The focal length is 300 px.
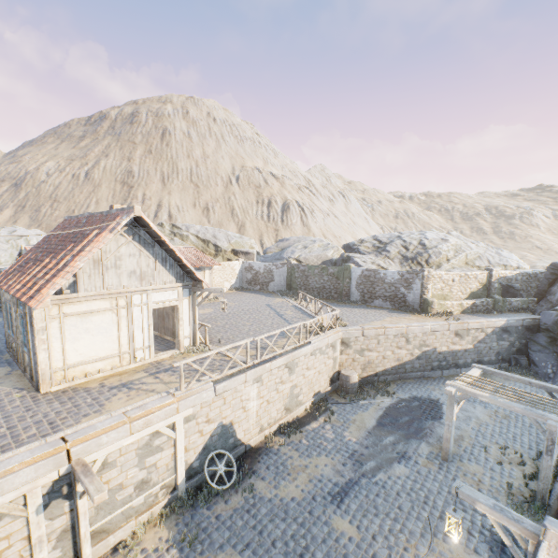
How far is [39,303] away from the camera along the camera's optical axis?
8.30 metres

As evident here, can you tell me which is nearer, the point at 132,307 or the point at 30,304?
the point at 30,304

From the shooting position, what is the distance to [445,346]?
19.1 m

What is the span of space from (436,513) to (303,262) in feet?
77.8

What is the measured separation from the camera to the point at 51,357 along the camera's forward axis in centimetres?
941

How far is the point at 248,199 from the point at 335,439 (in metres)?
56.4

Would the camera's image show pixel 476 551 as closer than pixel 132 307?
Yes

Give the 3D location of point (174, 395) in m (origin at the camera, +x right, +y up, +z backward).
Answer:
(-3.26, -3.64, -9.11)

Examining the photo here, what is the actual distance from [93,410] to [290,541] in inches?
262

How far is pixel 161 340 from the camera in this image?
14.7m

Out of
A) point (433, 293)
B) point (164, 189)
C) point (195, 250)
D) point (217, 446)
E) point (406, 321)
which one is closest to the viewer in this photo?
point (217, 446)

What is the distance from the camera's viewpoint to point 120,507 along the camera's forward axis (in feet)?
26.0

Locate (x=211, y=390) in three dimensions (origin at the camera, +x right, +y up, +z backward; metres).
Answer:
(-2.28, -3.77, -9.94)

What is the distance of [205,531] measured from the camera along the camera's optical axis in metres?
8.28

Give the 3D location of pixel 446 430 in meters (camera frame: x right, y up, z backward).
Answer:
(6.33, -5.75, -11.35)

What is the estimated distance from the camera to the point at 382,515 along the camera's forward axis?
9010mm

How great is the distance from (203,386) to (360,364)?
35.5ft

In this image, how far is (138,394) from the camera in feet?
30.8

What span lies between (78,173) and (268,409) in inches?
2685

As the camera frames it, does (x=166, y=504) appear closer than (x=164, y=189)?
Yes

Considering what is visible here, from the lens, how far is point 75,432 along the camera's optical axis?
7.21 m

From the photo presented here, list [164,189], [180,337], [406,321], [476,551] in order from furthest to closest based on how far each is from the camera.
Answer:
1. [164,189]
2. [406,321]
3. [180,337]
4. [476,551]
